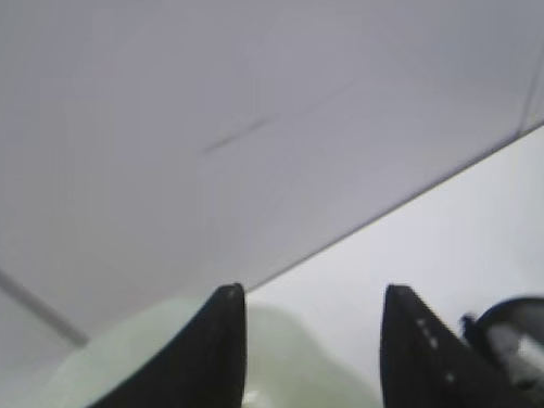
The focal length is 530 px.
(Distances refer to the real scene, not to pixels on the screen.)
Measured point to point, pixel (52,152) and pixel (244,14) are 0.104 m apart.
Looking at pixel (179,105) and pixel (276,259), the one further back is pixel (276,259).
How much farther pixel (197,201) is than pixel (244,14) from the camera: 0.072 m.
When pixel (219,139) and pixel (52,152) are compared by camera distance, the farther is pixel (219,139).
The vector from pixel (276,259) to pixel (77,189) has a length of 0.179 m.
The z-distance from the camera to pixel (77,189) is 0.261 m.
